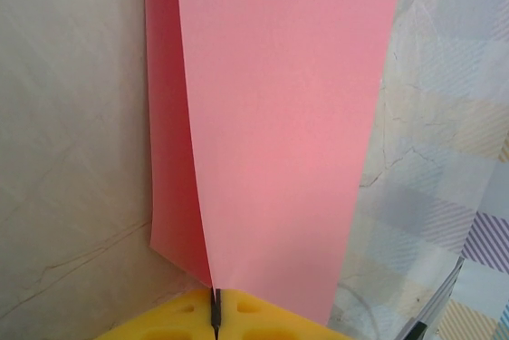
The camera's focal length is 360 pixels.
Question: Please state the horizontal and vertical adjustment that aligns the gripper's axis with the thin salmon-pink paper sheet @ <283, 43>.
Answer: 18 mm to the right, 62 mm up

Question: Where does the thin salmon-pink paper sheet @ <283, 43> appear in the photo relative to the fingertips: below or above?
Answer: Above

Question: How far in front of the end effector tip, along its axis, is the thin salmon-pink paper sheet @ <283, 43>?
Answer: Approx. 35 mm

